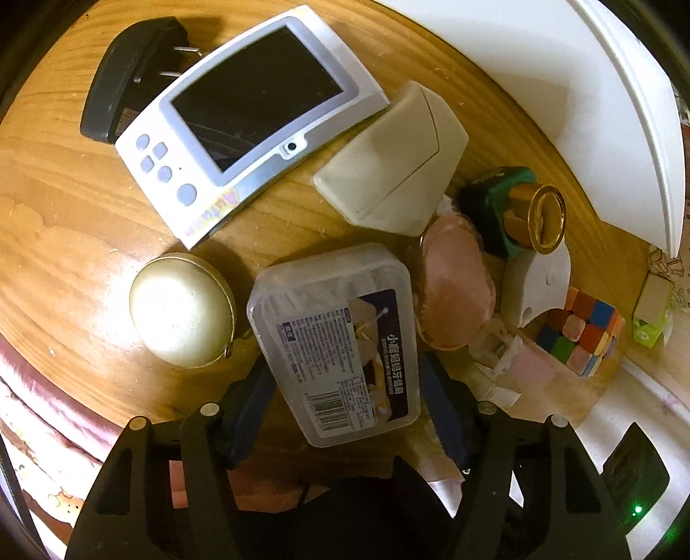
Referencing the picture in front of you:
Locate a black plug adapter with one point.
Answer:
(130, 78)

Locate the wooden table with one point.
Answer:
(65,207)

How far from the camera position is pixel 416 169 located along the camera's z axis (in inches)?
3.48

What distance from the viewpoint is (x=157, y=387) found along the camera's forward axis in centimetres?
12.1

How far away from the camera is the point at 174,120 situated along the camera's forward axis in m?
0.062

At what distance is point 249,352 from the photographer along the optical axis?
0.126 m

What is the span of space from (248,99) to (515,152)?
0.141 m

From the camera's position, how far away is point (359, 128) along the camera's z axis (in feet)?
0.268

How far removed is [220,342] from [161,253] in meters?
0.049

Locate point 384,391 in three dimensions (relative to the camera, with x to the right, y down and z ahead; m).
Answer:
(0.016, 0.043, 0.103)

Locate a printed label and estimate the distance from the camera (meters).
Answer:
[334,340], 0.091 meters

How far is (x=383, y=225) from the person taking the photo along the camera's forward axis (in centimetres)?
9.5

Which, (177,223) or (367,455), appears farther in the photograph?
(367,455)

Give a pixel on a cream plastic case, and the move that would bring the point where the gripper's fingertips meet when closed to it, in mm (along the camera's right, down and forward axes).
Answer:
(393, 160), offset (17, -80, -46)

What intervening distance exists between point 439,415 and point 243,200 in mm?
101

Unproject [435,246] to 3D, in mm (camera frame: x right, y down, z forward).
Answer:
(38, -18, 109)

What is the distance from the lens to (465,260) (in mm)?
114

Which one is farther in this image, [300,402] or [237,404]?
[300,402]

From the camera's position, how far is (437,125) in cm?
8.2

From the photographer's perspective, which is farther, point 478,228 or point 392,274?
point 478,228

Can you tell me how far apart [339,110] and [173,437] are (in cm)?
11.9
